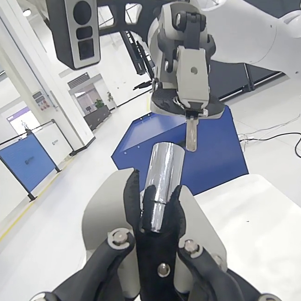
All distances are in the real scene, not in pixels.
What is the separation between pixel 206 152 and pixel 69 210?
252.5cm

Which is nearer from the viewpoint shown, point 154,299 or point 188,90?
point 154,299

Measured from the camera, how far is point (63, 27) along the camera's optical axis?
209 mm

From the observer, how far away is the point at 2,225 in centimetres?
332.0

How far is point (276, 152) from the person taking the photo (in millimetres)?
1877

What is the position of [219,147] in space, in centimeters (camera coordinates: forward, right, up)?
(71.7, 22.3, 1.0)

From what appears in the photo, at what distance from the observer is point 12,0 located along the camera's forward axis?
206.89 inches

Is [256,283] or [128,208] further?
[256,283]

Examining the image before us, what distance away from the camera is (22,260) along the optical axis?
83.26 inches

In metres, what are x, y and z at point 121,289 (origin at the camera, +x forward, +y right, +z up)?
(0.081, -0.012, -0.055)

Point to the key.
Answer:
[191, 135]

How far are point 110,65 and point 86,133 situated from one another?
7.623 feet

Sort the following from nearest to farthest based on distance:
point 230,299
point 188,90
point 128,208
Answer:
point 230,299 < point 128,208 < point 188,90

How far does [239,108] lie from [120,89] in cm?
503.7

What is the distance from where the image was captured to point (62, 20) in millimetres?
204

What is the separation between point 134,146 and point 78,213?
2157 millimetres

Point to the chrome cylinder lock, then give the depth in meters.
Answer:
(162, 174), 0.129 meters

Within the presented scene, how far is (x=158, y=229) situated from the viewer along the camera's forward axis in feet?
0.354

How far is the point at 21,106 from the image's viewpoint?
6.149 meters
